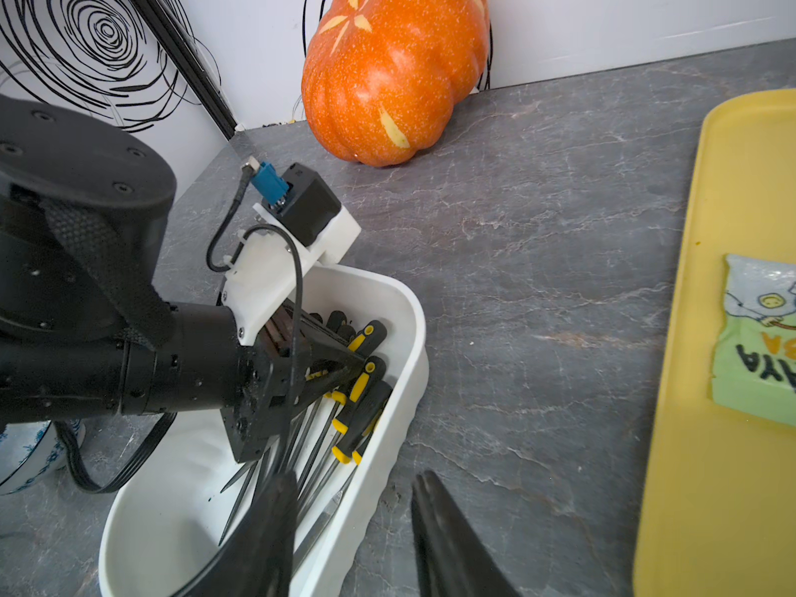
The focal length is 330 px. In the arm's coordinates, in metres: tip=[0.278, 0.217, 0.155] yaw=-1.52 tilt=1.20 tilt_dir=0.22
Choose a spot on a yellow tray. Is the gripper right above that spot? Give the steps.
Yellow tray: pixel (739, 531)
Going straight down, the gripper lands at: (456, 546)
Offset right in the picture ≈ 0.130 m
Offset up in the picture ≈ 0.000 m
Picture right, in the arm's axes = (cos(yaw), sin(yaw)) = (cos(-1.52), sin(-1.52)) = (0.051, -0.999)
Picture up, in the arm's axes = (-sin(yaw), cos(yaw)) = (0.999, 0.051)
Move = offset right × picture right + offset up × picture up = 0.130 × (0.051, -0.999) + 0.000 × (0.999, 0.051) = (0.007, -0.130) m
Target = tip + move = (0.278, 0.217) + (0.007, -0.130) = (0.285, 0.087) m
Distance to move = √(0.007² + (-0.130)²) = 0.130 m
Lined up (within 0.02 m)? 0.130 ≥ 0.02, so no
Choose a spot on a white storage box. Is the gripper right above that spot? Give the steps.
White storage box: pixel (168, 515)
Going straight down, the gripper lands at: (456, 546)
Offset right in the picture ≈ -0.221 m
Offset up in the picture ≈ 0.025 m
Picture right, in the arm's axes = (cos(yaw), sin(yaw)) = (cos(-1.52), sin(-1.52)) = (0.051, -0.999)
Picture up, in the arm's axes = (-sin(yaw), cos(yaw)) = (0.999, 0.051)
Move = offset right × picture right + offset up × picture up = -0.221 × (0.051, -0.999) + 0.025 × (0.999, 0.051) = (0.014, 0.222) m
Target = tip + move = (0.278, 0.217) + (0.014, 0.222) = (0.292, 0.439) m
Distance to move = √(0.014² + 0.222²) = 0.222 m
Lined up (within 0.02 m)? 0.222 ≥ 0.02, so no
